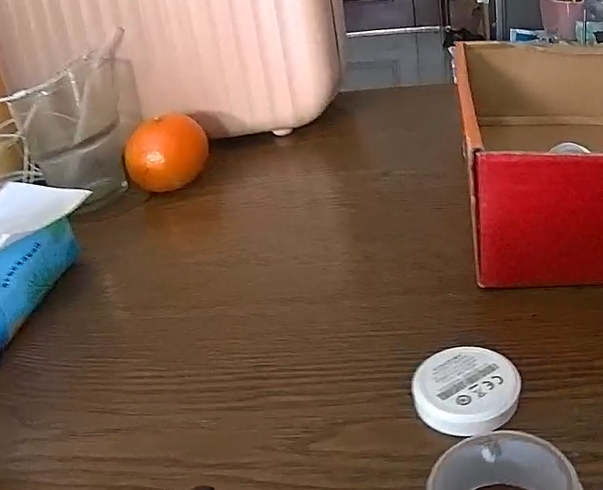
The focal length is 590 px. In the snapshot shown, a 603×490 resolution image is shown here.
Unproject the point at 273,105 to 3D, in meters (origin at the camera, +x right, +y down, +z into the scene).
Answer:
(-0.025, -0.114, 0.476)

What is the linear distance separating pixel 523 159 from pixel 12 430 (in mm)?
262

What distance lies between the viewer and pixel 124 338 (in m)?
0.30

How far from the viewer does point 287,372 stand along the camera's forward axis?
9.85 inches

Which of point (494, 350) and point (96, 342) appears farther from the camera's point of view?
point (96, 342)

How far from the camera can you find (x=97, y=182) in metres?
0.45

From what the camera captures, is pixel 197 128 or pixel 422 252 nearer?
pixel 422 252

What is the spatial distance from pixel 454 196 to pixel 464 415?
0.616 ft

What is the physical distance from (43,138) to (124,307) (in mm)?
202

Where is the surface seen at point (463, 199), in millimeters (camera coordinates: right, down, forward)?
(97, -29, 352)

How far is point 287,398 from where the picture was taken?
23.6 cm

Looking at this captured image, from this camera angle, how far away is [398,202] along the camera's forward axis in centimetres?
36.1

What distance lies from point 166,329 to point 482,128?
28.7 cm

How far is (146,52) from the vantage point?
46.3 centimetres

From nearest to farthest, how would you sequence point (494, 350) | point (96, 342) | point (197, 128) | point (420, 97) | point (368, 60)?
1. point (494, 350)
2. point (96, 342)
3. point (197, 128)
4. point (420, 97)
5. point (368, 60)

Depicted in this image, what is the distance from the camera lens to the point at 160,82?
476 mm

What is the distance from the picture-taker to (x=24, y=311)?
0.33 metres

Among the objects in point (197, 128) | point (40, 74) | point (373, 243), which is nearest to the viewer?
point (373, 243)

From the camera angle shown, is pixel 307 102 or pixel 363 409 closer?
pixel 363 409

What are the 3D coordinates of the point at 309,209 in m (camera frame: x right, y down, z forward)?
(0.005, -0.022, 0.375)

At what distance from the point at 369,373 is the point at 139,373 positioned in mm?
110

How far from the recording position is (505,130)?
432 millimetres

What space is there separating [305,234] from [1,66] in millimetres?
353
